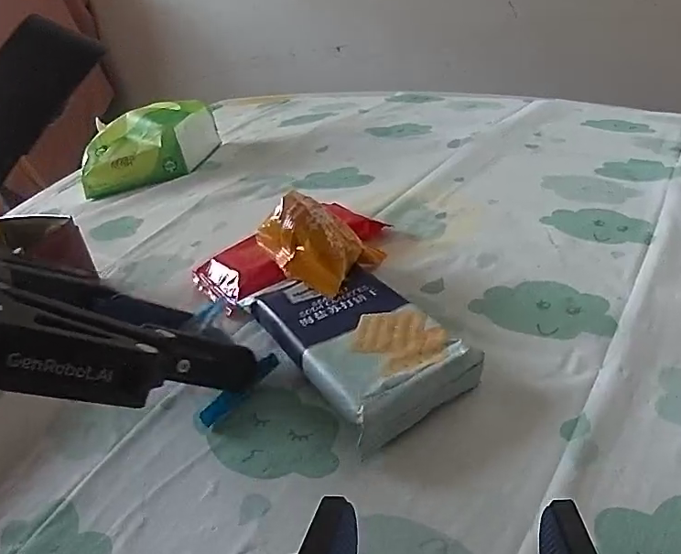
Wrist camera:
Seen from the camera, pixel <221, 452> lies at a depth of 21.0cm.
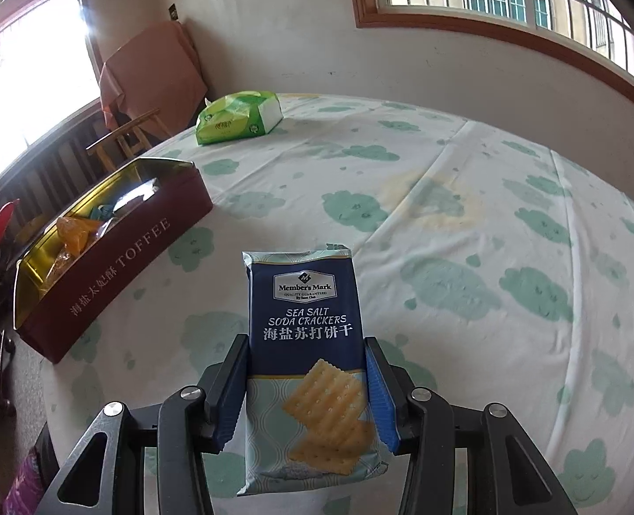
Seen from the camera, pixel <106, 234> lies at a depth of 16.8cm.
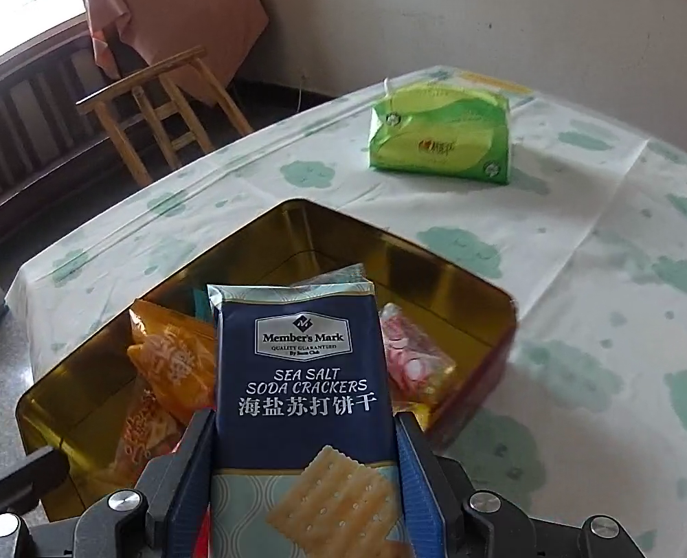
Seen from the camera, pixel <350, 512> lies at a depth of 9.4cm.
